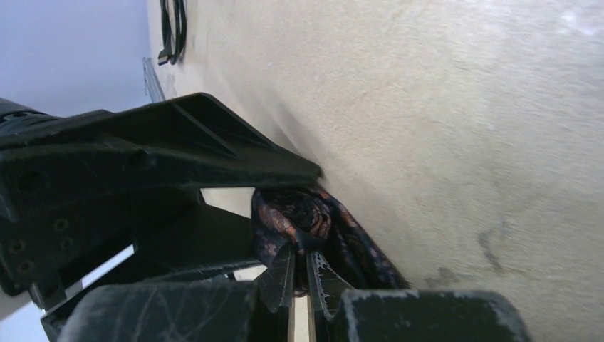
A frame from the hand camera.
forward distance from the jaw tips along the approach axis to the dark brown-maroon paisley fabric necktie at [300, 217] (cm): 0.6
